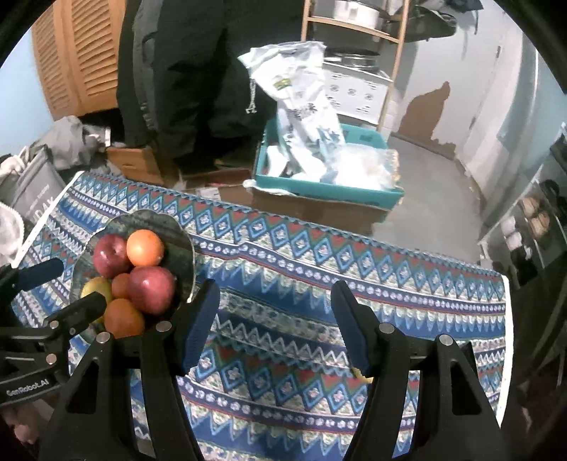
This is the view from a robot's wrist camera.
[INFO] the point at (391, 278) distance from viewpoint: 0.311 metres
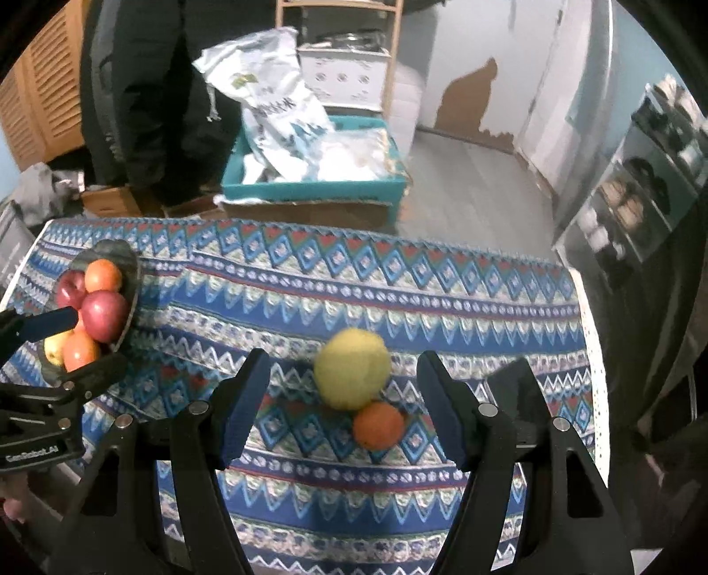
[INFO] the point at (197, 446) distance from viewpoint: 0.056 metres
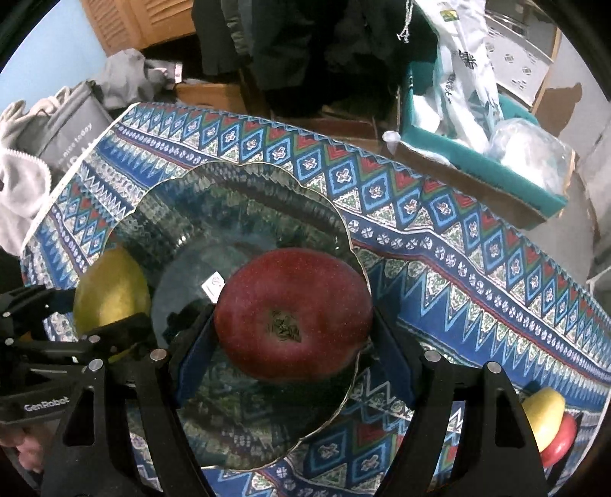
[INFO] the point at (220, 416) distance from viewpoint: 0.153 metres
